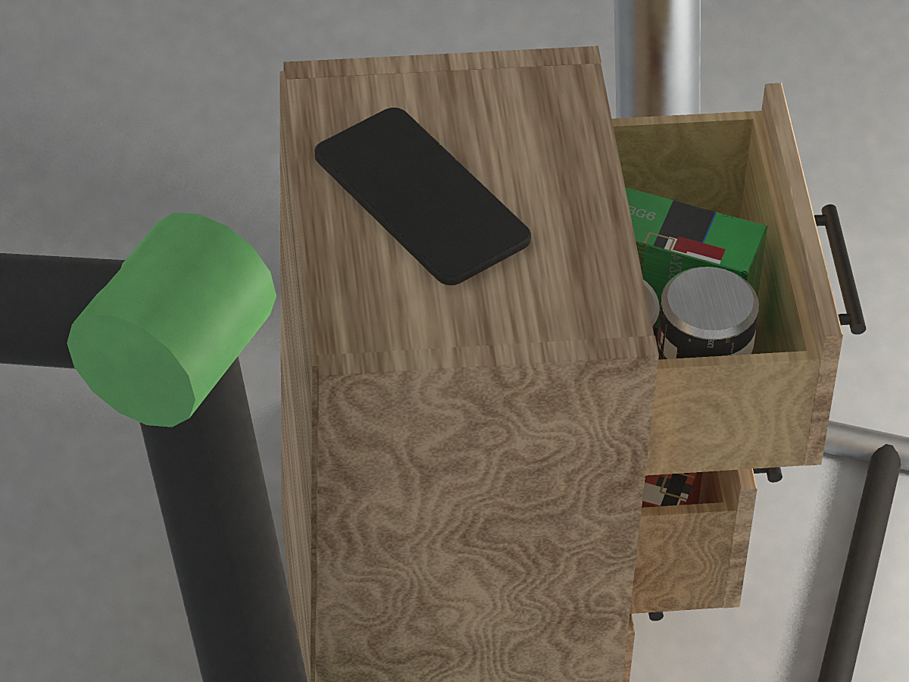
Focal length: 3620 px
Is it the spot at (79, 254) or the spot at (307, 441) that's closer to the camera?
The spot at (307, 441).
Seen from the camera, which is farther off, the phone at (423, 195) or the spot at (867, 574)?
The spot at (867, 574).
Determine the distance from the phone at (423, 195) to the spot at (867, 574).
0.59 m.
